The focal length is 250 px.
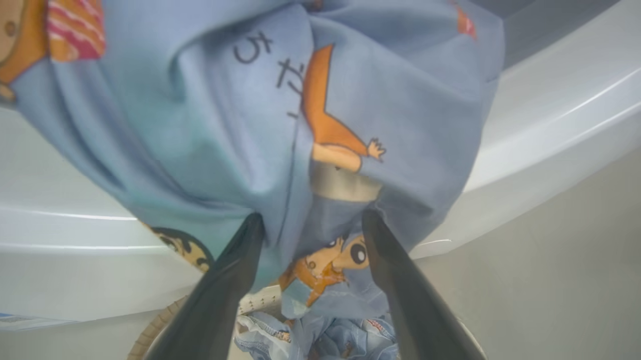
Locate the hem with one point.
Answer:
(325,260)

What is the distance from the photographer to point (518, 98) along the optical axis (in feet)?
0.43

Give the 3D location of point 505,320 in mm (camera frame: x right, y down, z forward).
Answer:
(297, 236, 382)

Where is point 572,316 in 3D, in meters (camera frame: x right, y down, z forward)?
(0.443, 0.252, 0.404)

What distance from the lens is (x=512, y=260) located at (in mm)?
448

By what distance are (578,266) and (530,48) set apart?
61.0 cm

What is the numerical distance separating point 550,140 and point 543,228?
50.8 centimetres

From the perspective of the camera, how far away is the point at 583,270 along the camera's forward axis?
1.521 ft

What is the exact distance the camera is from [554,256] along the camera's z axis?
47.0 centimetres

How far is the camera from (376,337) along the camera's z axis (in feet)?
0.87

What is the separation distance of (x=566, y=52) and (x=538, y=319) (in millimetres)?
483

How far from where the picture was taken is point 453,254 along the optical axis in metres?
0.43

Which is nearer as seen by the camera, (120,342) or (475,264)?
(120,342)

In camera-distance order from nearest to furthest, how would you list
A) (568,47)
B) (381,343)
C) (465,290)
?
(568,47) < (381,343) < (465,290)

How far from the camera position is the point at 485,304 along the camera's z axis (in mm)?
392

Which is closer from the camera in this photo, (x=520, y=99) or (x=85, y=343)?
(x=520, y=99)

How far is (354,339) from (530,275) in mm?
393

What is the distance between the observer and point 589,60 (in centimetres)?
11.4
